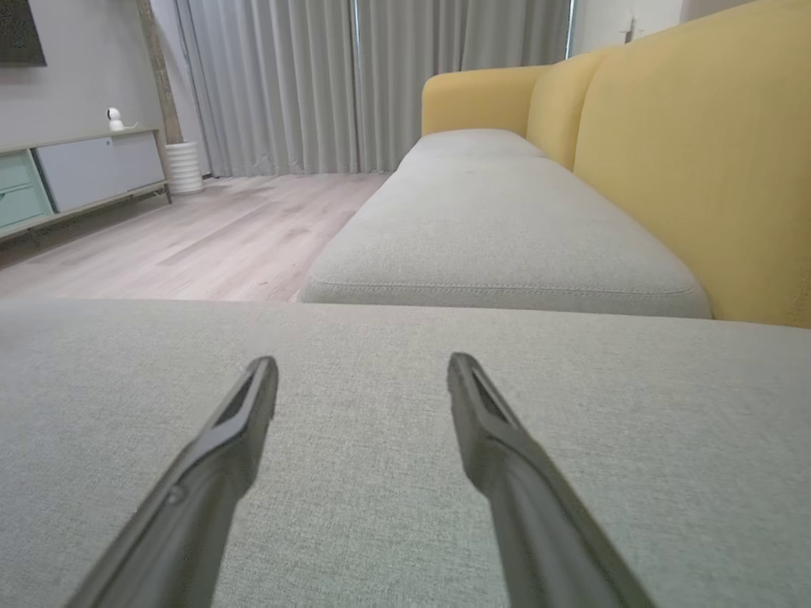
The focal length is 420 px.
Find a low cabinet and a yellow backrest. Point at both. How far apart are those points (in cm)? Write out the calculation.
Low cabinet: pixel (32, 181), depth ≈ 195.4 cm
Yellow backrest: pixel (749, 155), depth ≈ 48.7 cm
Difference across the image ≈ 208.0 cm
Depth difference = 195.4 - 48.7 = 146.7 cm
Distance = √(difference across the image² + depth difference²) = √(208.0² + 146.7²) = 254.5 cm
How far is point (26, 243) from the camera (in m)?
2.251
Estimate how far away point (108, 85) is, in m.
2.716
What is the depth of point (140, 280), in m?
1.624
